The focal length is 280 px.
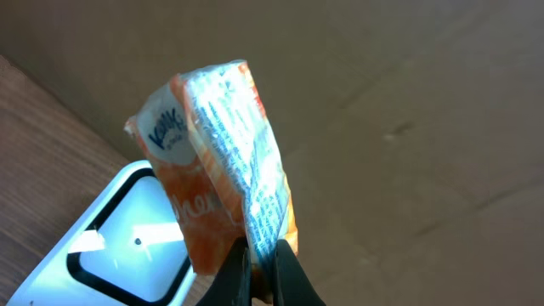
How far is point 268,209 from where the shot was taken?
0.088 metres

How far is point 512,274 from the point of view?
25.2 cm

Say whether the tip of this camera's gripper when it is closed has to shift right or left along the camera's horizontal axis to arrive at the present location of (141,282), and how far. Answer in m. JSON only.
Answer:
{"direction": "left", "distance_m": 0.082}

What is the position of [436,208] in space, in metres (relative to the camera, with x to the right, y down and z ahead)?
(0.148, 0.050, 0.242)

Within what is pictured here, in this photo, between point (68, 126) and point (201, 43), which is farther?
point (68, 126)

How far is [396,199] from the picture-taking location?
249 millimetres

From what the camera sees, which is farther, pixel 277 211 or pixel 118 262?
pixel 118 262

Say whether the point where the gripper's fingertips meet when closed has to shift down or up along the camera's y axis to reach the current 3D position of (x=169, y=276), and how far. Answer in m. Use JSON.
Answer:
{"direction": "down", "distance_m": 0.050}

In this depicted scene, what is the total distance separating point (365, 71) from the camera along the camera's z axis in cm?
20.6

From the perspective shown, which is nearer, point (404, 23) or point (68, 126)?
point (404, 23)

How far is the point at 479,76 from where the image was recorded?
0.186m

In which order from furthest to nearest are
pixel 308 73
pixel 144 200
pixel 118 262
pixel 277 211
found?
pixel 308 73 → pixel 144 200 → pixel 118 262 → pixel 277 211

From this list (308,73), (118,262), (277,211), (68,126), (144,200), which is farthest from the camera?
(68,126)

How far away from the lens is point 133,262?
0.178 meters

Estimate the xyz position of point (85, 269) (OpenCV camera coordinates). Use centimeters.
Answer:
(-10.9, 7.0, 16.2)

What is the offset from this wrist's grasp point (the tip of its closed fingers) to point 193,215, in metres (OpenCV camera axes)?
(-0.027, -0.012, 0.003)

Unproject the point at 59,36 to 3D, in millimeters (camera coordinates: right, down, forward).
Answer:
(-213, -117, 278)

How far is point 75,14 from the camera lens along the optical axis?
10.26 inches

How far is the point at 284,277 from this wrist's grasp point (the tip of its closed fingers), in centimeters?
2.9

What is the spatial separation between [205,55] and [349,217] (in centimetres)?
20.4

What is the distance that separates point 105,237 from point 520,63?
0.949ft

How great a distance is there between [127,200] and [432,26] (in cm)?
23.7

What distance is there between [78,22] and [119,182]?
0.596ft

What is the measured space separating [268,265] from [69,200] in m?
0.234

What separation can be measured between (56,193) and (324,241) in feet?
0.848

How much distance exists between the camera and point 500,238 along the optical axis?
9.37 inches

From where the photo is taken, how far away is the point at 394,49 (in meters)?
0.193
